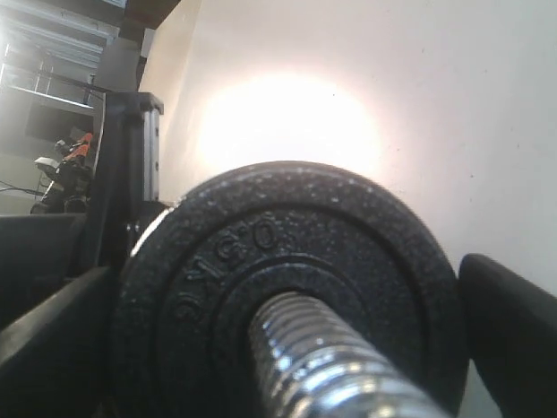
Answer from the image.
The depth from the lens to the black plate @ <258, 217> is 9.1 centimeters.
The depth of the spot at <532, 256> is 12.8 centimeters.
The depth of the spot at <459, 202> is 15.5 centimeters.
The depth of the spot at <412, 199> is 17.5 centimeters.
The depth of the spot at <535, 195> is 13.2 centimeters.
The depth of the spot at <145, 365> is 8.9 centimeters.
